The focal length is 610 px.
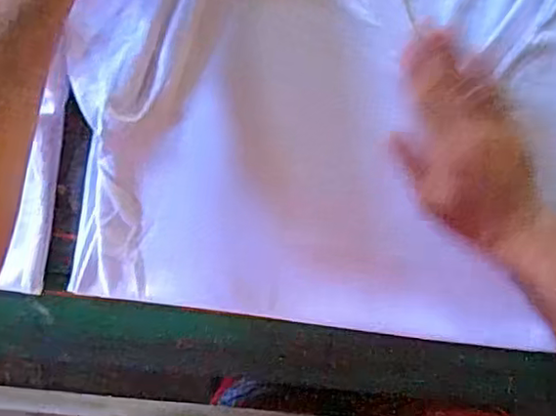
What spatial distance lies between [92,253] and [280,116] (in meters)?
0.182

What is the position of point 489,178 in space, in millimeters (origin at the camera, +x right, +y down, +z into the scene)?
(163, -23, 452)

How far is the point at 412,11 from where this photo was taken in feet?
1.567

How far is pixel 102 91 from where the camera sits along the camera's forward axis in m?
0.479

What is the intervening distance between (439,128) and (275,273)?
17.8cm

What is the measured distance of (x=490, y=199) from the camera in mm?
453

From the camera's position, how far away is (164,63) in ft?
1.595

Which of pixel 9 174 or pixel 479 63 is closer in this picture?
pixel 9 174

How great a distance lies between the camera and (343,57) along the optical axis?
1.594 feet

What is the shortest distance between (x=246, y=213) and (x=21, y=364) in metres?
0.209

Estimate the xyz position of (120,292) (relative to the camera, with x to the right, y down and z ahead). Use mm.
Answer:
(-122, 67, 510)

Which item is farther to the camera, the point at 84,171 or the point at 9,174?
the point at 84,171

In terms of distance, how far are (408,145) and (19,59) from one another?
0.268 metres

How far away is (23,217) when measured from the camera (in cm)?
50.3

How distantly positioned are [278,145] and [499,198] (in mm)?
181

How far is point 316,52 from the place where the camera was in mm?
486

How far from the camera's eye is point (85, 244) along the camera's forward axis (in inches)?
19.92

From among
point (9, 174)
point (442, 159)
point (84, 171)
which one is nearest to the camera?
point (9, 174)

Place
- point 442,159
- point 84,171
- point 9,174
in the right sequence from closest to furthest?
point 9,174 → point 442,159 → point 84,171

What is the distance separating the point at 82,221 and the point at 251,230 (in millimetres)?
130

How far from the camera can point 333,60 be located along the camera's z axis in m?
0.487

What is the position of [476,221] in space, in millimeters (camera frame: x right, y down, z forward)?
(155, 10, 456)
